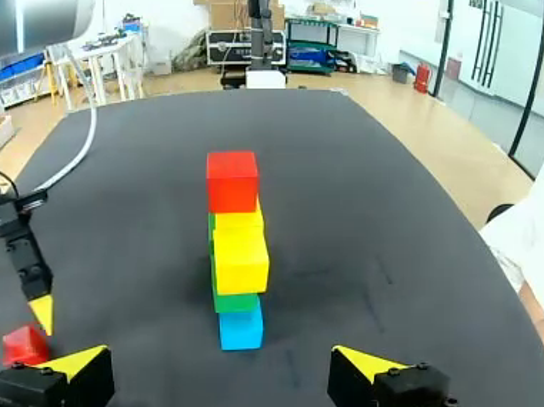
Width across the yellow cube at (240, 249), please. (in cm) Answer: About 3.0 centimetres.
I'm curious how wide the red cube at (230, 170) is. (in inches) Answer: About 1.2 inches.
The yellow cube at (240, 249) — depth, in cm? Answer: About 17.5 centimetres.
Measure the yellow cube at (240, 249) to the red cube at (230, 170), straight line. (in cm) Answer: About 4.8 centimetres.
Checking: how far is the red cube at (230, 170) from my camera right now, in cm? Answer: About 18.0 centimetres.
